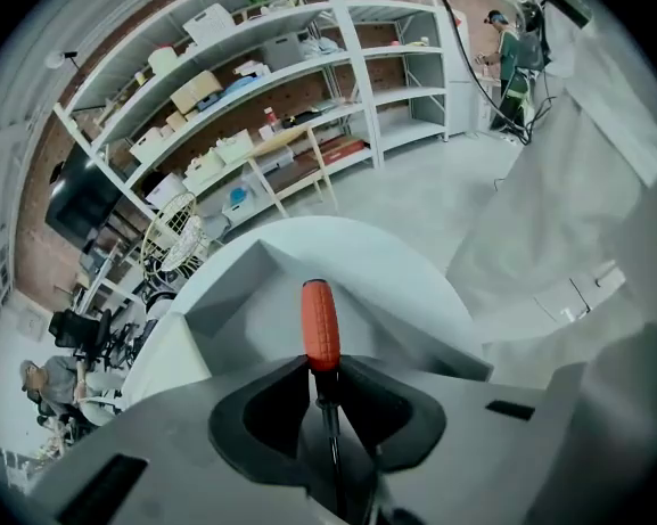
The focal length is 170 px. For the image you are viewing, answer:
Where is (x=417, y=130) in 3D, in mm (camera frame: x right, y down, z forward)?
(904, -1339, 1406)

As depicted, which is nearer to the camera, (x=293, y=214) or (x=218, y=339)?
(x=218, y=339)

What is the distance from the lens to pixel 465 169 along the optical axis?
1241 millimetres

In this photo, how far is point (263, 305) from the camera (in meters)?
0.191

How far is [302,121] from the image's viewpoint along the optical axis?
3.470ft

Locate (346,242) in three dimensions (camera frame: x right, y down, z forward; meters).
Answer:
(0.022, -0.025, 0.207)

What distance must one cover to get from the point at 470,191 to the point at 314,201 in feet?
4.204

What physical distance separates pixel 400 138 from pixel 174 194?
1954 mm

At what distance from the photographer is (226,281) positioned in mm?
169

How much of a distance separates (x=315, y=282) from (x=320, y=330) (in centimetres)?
3.1

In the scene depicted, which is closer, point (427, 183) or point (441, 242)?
point (441, 242)

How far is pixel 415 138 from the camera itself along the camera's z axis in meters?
1.373

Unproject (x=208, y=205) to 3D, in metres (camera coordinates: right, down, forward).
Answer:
(-1.285, -0.635, 1.583)

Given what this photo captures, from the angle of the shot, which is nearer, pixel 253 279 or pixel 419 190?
pixel 253 279

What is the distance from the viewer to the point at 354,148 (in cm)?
136.3

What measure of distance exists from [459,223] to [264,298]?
4.174 feet

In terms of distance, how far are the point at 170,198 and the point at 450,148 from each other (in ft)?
8.646

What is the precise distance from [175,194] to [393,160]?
1.907 meters

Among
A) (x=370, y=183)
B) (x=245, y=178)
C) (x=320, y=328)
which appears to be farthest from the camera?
(x=370, y=183)

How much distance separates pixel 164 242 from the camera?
1.550m

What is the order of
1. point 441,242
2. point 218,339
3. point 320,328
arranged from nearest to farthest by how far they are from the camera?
point 320,328 → point 218,339 → point 441,242

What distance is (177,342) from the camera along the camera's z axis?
0.374 feet

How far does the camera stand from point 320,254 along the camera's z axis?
0.209 metres
